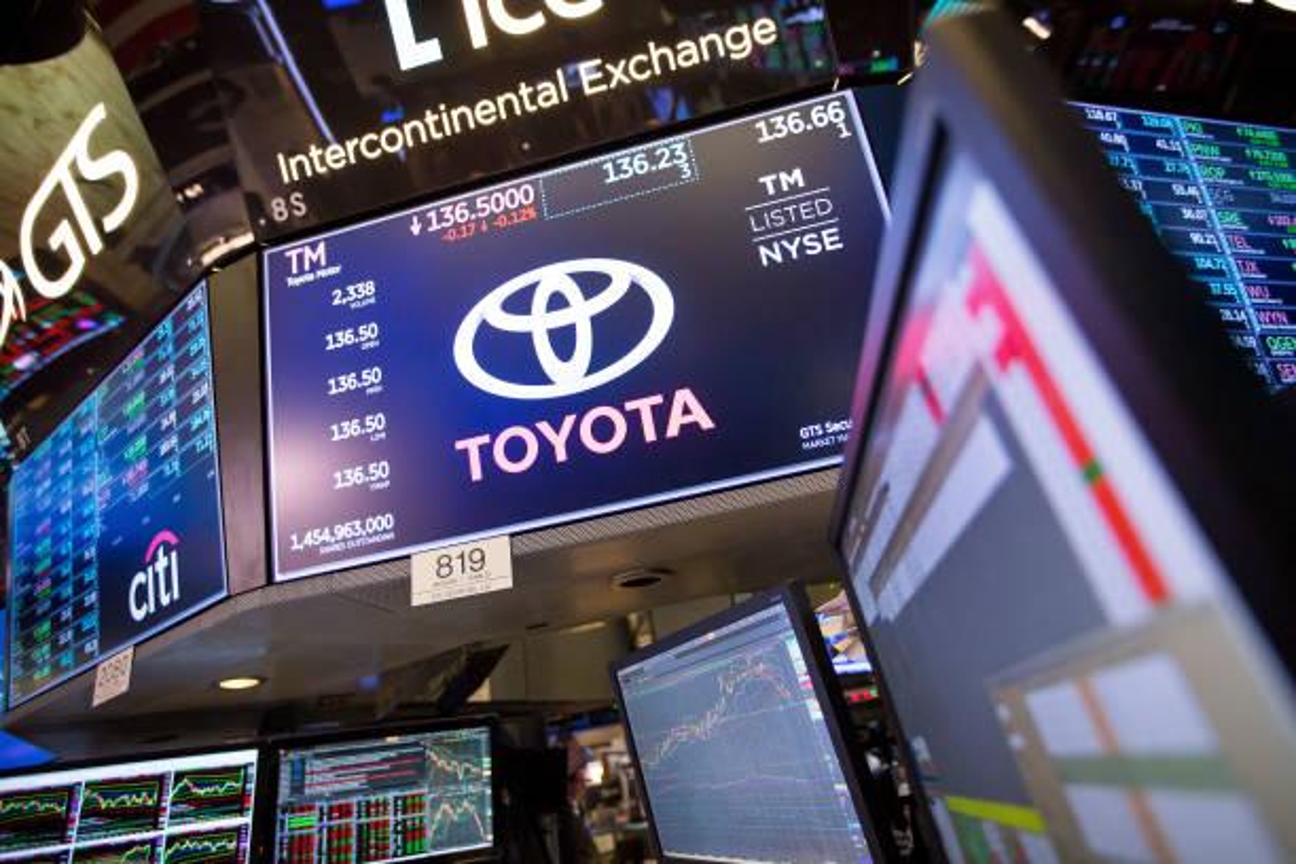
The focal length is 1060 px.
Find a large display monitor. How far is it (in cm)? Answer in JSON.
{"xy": [572, 339], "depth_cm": 179.4}
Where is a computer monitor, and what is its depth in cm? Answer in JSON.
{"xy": [386, 797], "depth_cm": 224.7}
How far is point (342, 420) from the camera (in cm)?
184.3
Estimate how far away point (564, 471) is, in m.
1.717
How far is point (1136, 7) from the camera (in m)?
2.030
